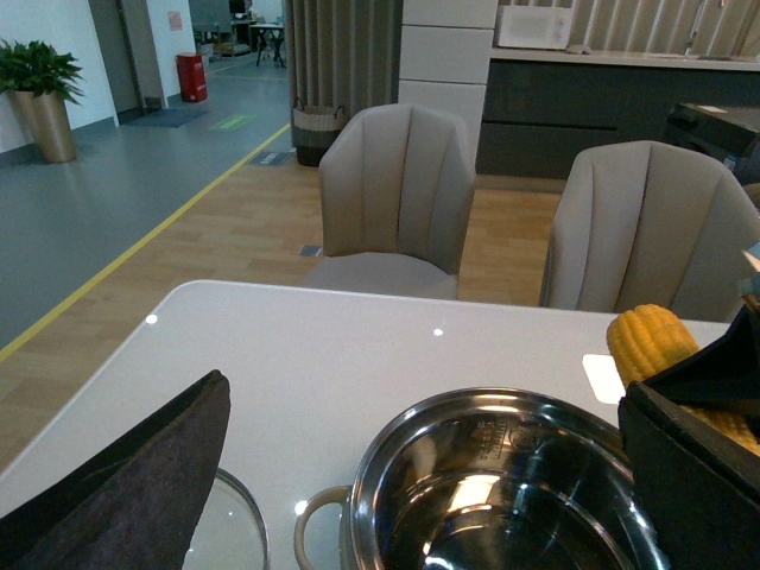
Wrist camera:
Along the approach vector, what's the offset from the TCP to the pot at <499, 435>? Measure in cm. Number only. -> 20.7
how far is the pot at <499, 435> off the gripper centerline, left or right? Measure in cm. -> right 9.3
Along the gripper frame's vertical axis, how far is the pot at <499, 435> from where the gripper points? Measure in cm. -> down 23.4
